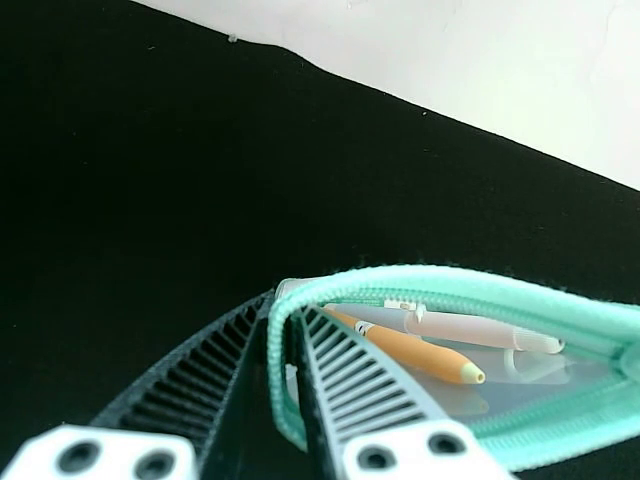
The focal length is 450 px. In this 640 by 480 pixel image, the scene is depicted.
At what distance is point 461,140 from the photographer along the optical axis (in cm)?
31.0

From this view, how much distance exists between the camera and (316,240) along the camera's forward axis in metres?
0.274

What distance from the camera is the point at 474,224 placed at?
0.298 meters

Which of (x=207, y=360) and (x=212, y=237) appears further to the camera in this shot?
(x=212, y=237)

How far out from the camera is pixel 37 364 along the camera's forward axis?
231 mm

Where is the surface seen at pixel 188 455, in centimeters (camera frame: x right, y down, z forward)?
(-1.9, 3.5, 7.2)

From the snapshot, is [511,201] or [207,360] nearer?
[207,360]

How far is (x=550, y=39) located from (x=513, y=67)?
0.038 metres

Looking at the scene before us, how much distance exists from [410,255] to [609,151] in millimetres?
174

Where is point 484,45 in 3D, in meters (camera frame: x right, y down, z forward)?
(0.125, -0.135, 0.325)

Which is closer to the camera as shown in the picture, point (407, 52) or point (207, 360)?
point (207, 360)

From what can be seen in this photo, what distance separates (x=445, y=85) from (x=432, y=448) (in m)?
0.284

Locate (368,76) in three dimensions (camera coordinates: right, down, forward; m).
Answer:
(0.039, -0.105, 0.303)

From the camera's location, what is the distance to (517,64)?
0.328 metres

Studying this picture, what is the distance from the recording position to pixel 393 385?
0.304ft

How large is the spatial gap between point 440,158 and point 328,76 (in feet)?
0.303

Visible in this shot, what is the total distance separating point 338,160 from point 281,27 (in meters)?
0.095

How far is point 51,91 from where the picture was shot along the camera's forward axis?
0.871ft

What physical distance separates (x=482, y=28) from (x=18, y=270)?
334mm

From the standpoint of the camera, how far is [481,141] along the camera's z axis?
1.026 feet

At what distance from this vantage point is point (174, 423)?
0.084 meters
